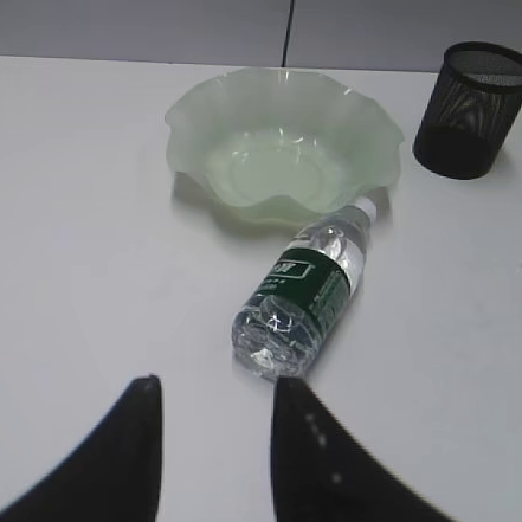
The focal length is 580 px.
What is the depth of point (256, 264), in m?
0.483
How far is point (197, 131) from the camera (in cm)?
55.4
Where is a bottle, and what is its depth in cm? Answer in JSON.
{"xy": [281, 328], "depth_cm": 37.9}
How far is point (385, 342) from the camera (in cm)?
43.5
